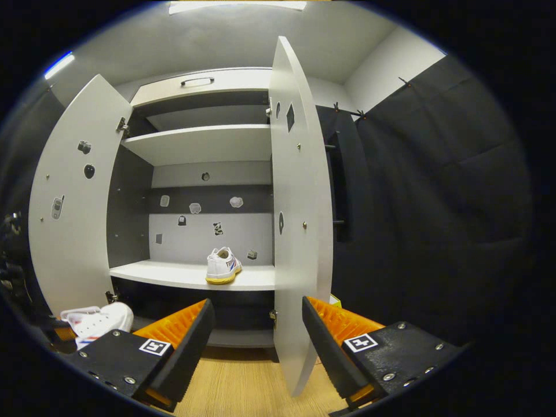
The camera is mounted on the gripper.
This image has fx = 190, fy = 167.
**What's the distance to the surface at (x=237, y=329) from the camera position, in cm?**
41.1 cm

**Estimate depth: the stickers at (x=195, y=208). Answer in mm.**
653 mm

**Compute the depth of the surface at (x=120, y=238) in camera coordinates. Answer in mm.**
415 mm

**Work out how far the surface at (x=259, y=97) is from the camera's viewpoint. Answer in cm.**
49.3 cm

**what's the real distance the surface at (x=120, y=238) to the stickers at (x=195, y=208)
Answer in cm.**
31.3 cm

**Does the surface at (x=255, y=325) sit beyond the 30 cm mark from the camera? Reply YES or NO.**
YES

